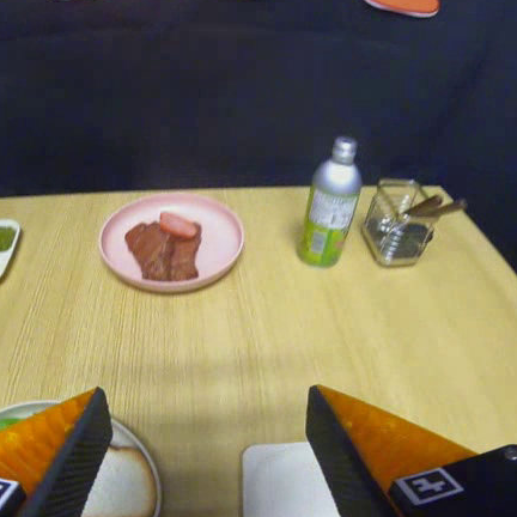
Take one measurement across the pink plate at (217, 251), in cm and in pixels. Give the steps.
Real size ≈ 20.4 cm
Edge pixels: (98, 242), (243, 242)
Size in the image = 243 - 98 = 145 px
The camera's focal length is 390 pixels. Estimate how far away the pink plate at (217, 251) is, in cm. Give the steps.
Distance from the camera = focal length * real size / size in the image = 390 * 20.4 / 145 = 54.9 cm
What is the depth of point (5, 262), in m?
0.50
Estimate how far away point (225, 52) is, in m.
0.59
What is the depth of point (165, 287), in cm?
46.8
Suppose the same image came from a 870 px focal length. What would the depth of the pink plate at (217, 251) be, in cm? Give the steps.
Distance from the camera = focal length * real size / size in the image = 870 * 20.4 / 145 = 122.4 cm
